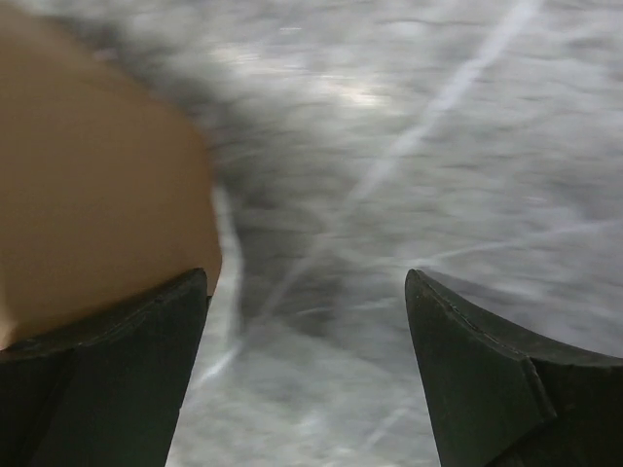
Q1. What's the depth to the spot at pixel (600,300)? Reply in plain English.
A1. Along the camera's viewing axis, the spot at pixel (600,300) is 5.4 in out.

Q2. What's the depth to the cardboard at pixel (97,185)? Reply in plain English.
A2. Along the camera's viewing axis, the cardboard at pixel (97,185) is 4.1 in out.

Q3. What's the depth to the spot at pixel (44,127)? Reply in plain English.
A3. Along the camera's viewing axis, the spot at pixel (44,127) is 3.7 in out.

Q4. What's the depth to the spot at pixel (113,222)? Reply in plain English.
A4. Along the camera's viewing axis, the spot at pixel (113,222) is 4.3 in out.

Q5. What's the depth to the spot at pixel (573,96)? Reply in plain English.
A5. Along the camera's viewing axis, the spot at pixel (573,96) is 5.0 in out.

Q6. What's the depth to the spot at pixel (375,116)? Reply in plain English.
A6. Along the camera's viewing axis, the spot at pixel (375,116) is 5.9 in out.

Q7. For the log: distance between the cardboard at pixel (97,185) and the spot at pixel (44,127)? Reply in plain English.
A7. The cardboard at pixel (97,185) and the spot at pixel (44,127) are 0.7 in apart.

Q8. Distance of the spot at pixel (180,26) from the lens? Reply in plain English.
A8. The spot at pixel (180,26) is at a depth of 6.6 in.

